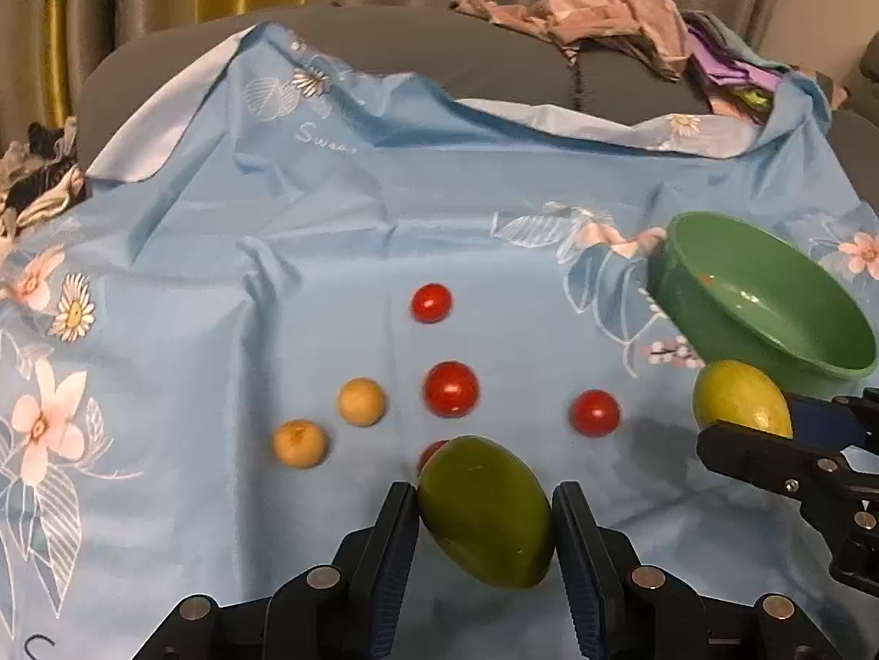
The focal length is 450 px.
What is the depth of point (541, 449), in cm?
24.3
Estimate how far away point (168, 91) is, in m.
0.359
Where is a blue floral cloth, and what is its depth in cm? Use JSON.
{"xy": [201, 288], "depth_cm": 24.3}
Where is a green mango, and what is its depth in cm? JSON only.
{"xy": [485, 521], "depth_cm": 10.1}
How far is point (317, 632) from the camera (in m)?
0.062
